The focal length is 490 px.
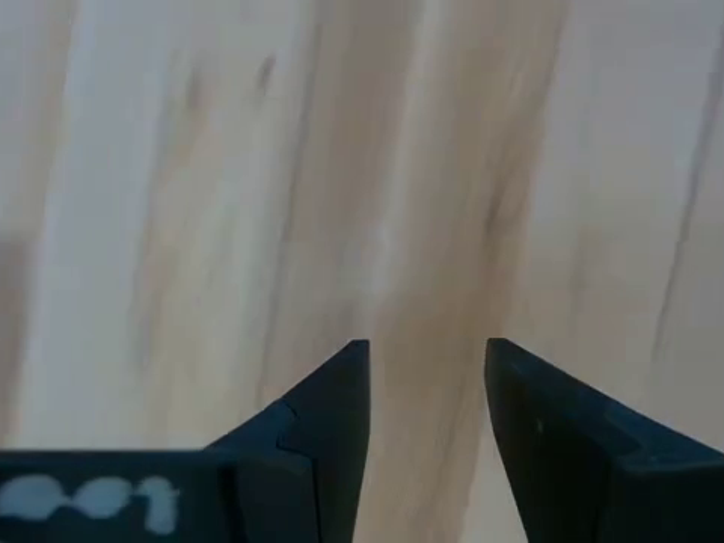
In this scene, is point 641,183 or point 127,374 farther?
point 127,374

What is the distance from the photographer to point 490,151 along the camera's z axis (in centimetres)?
15.0

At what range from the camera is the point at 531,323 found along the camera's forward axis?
146mm

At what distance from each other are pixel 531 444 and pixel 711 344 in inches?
3.58

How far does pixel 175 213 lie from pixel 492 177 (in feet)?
0.360

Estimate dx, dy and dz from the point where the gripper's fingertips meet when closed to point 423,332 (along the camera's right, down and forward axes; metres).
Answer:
(0.004, -0.001, 0.046)

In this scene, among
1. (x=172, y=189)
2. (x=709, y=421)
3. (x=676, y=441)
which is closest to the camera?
(x=676, y=441)

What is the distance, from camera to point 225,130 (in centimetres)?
17.2

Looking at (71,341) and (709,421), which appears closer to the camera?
(709,421)

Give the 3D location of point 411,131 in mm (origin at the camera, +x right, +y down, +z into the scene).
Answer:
(16, -45, 156)

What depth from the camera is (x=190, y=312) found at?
0.174 metres

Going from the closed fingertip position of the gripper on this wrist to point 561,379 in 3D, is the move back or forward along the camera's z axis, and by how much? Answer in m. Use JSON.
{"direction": "back", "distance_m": 0.027}

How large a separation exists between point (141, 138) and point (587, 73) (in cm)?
15.2

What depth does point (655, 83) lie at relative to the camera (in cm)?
13.9

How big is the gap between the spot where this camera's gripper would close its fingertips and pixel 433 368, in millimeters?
47

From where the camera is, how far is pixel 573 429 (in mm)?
66

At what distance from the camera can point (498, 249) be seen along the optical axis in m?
0.149

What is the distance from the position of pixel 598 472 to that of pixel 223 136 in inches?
6.08

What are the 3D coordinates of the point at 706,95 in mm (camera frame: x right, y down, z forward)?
(100, -51, 136)

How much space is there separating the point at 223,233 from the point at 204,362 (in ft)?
0.150

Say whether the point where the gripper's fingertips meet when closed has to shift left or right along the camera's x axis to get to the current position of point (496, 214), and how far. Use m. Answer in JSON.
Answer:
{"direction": "right", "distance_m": 0.026}

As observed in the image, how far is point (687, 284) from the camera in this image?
136 millimetres

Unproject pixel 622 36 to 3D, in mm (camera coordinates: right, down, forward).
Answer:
(78, -70, 141)

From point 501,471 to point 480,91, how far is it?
0.118 metres

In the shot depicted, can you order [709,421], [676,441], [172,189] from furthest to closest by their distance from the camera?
[172,189] > [709,421] > [676,441]

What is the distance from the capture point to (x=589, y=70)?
0.144 meters

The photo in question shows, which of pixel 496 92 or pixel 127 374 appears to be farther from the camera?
pixel 127 374
